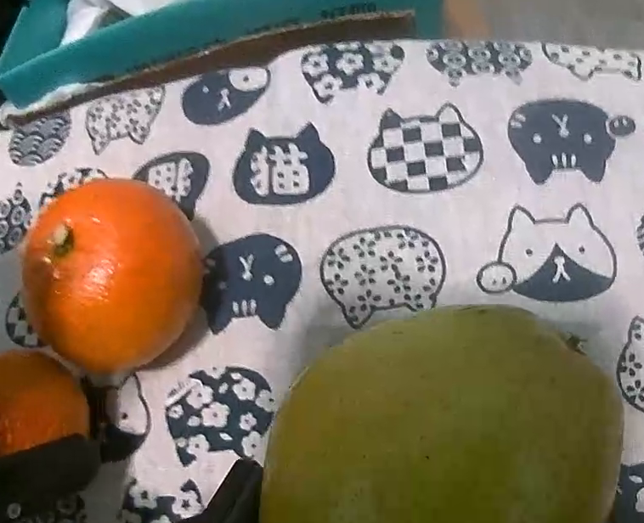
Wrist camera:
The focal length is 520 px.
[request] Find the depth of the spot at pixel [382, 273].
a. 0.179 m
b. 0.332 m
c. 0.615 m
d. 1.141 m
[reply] a
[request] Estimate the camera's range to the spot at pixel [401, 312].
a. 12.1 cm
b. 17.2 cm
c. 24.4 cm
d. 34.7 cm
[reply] b
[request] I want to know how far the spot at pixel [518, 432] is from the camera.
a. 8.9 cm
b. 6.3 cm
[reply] b
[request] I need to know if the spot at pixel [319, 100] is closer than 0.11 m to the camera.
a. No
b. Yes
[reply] a
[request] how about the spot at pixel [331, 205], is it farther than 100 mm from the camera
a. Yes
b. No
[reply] a
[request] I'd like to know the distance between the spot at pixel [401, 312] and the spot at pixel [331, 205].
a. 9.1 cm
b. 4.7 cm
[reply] b
